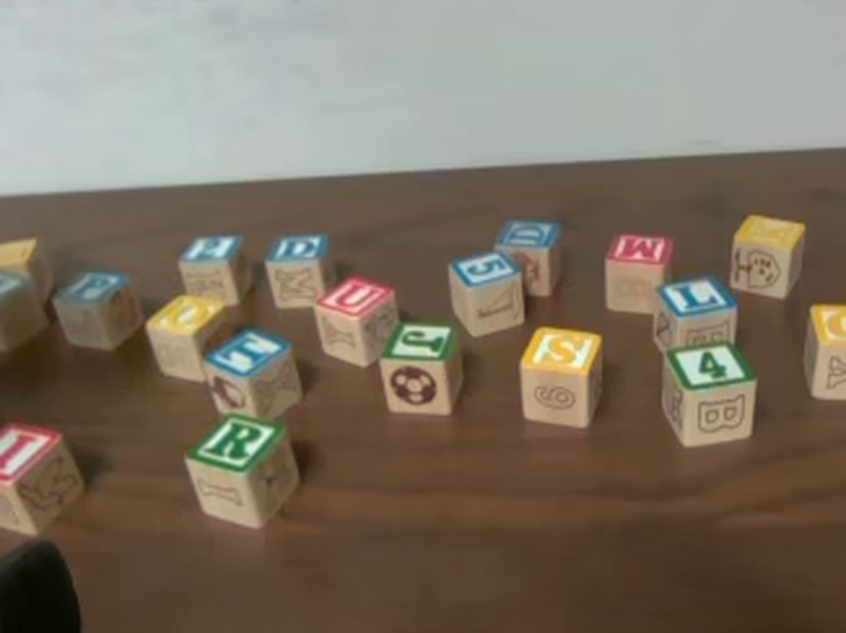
Q1. If the block at x=22, y=481 and the cube at x=564, y=351 were accidentally swapped, on which side of the block at x=22, y=481 would the cube at x=564, y=351 then be, right or left?
A1. left

Q2. Facing the camera, which way do I nudge the cube at x=564, y=351 so it gets nearer the block at x=22, y=481, my left or right?
A2. right

